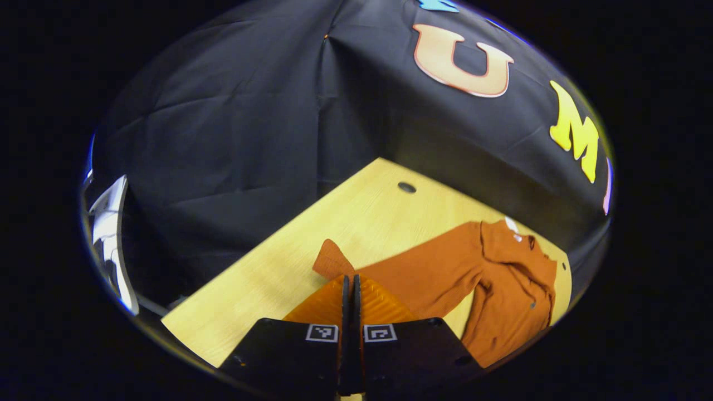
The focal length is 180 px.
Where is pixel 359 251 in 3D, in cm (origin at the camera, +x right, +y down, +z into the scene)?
(0.6, 7.6, 25.0)

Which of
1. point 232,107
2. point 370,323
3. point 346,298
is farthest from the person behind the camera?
point 232,107

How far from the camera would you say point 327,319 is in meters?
0.076

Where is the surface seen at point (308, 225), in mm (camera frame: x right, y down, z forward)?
(-73, 37, 271)

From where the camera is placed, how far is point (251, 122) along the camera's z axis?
40.8 centimetres

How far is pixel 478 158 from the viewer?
41.8 centimetres

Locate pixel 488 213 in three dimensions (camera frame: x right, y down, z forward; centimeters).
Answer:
(42.4, 3.0, 45.0)

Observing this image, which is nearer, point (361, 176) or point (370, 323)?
point (370, 323)

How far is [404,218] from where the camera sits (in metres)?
0.340

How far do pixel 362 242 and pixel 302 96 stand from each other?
1.661 feet

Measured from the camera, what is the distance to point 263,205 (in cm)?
57.6

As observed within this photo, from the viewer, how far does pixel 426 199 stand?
42.4cm

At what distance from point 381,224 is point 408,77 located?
454 mm

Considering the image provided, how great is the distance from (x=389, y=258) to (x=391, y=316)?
0.169m

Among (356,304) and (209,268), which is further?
(209,268)

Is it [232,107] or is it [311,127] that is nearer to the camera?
[232,107]

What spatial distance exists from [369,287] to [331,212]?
8.11 inches

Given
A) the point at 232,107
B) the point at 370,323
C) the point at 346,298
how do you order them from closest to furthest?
the point at 370,323, the point at 346,298, the point at 232,107

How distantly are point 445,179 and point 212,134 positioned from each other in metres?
0.749

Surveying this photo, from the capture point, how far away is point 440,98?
0.360 meters

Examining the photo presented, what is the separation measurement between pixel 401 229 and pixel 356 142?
1.387 feet

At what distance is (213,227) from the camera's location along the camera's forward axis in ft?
1.648

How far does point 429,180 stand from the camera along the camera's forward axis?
1.750ft
